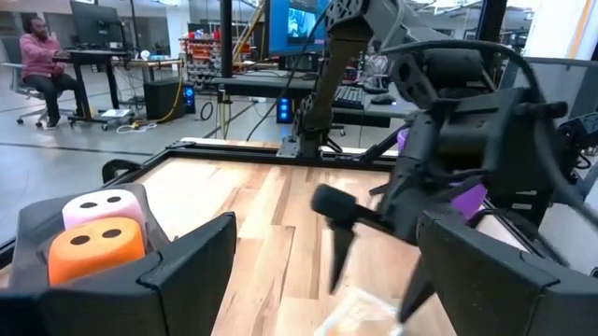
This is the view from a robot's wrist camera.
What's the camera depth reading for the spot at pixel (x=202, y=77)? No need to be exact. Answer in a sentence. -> The spot at pixel (x=202, y=77) sits about 18 ft away.
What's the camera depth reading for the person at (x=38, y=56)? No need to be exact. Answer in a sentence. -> The person at (x=38, y=56) sits about 11 ft away.
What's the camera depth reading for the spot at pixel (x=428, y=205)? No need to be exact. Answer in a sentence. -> The spot at pixel (x=428, y=205) sits about 1 ft away.
